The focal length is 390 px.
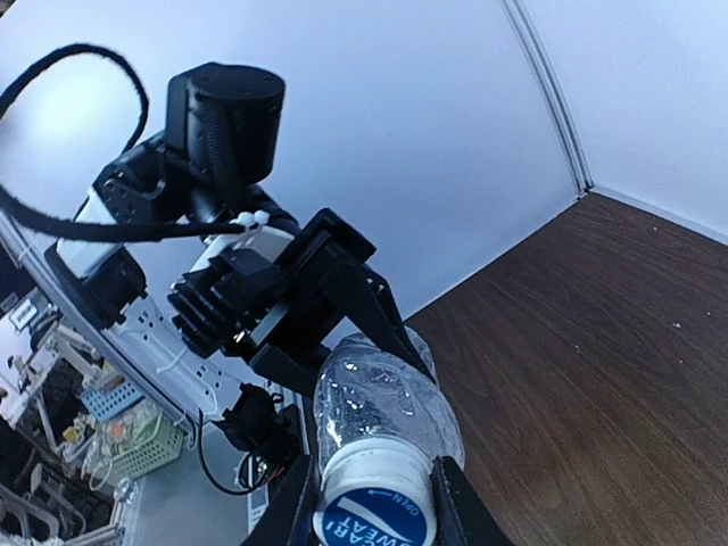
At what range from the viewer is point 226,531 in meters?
0.49

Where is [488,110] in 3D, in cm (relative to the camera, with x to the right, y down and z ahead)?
(21.8, -29.4, 64.6)

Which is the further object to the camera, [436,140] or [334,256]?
[436,140]

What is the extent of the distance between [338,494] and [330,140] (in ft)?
1.96

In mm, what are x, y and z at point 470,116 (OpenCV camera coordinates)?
(181, -278, 643)

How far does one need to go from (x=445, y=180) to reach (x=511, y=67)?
0.26 m

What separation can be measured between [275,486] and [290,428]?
0.11m

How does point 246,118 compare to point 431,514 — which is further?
point 246,118

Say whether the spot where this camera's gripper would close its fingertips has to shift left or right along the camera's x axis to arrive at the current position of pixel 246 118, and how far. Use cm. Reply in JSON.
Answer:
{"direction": "left", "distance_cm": 6.6}

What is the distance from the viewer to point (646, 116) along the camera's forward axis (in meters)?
0.46

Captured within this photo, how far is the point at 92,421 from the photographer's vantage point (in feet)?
4.96

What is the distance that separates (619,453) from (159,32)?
33.16 inches

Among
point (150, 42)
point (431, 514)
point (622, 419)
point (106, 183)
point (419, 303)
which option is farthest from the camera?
point (419, 303)

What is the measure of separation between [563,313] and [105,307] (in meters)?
0.61

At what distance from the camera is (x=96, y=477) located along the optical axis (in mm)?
641

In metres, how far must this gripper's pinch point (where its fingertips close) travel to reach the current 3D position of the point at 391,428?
0.02

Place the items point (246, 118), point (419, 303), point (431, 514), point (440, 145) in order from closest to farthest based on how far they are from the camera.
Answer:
1. point (431, 514)
2. point (246, 118)
3. point (440, 145)
4. point (419, 303)

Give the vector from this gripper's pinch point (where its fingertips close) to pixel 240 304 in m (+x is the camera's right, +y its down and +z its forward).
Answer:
(-0.045, -0.043, 0.031)

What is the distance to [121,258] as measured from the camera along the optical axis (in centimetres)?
41.2

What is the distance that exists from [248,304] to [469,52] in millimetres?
655

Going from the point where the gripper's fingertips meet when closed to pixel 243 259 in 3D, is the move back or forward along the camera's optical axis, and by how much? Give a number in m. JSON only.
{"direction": "forward", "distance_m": 0.047}

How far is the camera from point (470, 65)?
1.993 ft

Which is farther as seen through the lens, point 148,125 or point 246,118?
point 148,125

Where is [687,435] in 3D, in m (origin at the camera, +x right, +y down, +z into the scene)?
(0.325, 0.168, 0.275)

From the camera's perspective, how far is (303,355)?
206mm

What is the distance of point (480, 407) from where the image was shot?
46.5cm

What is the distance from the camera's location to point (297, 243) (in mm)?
197
